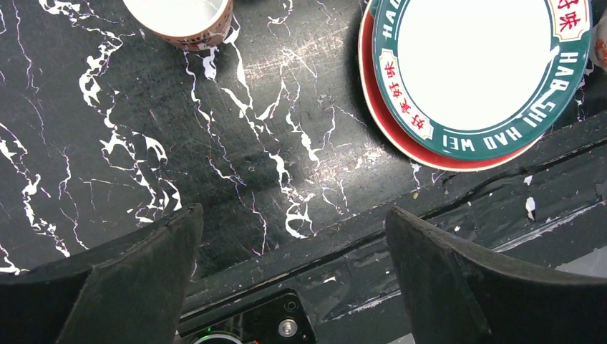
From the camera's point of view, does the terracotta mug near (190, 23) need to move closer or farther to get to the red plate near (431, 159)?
farther
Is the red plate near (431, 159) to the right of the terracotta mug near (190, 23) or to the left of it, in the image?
right
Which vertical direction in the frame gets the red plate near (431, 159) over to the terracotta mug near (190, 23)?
up
